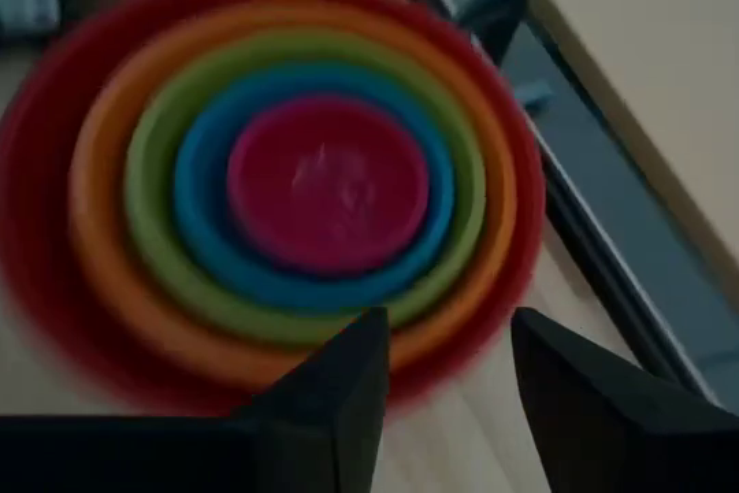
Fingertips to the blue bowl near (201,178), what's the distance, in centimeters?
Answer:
Approx. 18.9 cm.
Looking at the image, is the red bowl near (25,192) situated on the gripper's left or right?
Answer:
Left.
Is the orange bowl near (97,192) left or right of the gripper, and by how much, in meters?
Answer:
0.158 m left.
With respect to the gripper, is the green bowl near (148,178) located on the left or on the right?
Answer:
Left.
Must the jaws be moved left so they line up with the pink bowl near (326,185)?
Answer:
Yes.
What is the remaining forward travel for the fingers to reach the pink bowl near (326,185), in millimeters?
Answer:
Approx. 167 mm.
